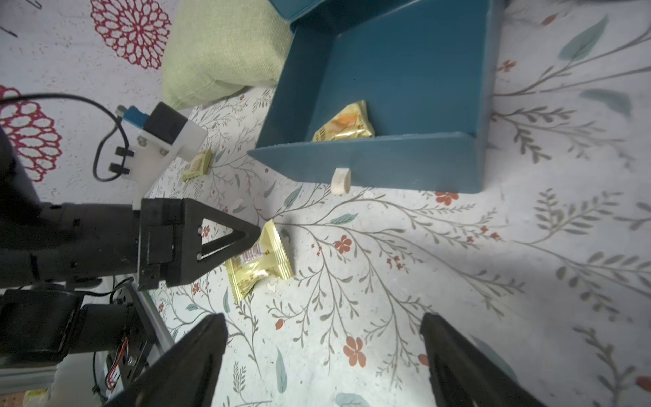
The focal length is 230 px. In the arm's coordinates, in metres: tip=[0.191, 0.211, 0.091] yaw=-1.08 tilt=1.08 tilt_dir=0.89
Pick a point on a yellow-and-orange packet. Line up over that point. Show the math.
Yellow-and-orange packet: at (347, 127)
Going straight down, the gripper lands at: (396, 330)
Offset right in the picture ≈ -0.012 m
Offset up in the picture ≈ 0.155 m
Picture right, in the arm's axes = (cos(yaw), sin(yaw)) = (cos(-1.08), sin(-1.08)) = (0.471, -0.882)
Picture up, in the arm's axes = (-sin(yaw), cos(yaw)) = (0.882, 0.471)
Move = offset right · picture right + offset up · picture up = -0.012 · (0.471, -0.882) + 0.155 · (0.882, 0.471) = (0.131, 0.084) m
New position = tip + move = (0.191, 0.211) + (0.131, 0.084) = (0.322, 0.295) m
Length of the move = √(0.131² + 0.084²) = 0.156 m
Lined up before moving (within 0.02 m)? 0.156 ≥ 0.02, so no
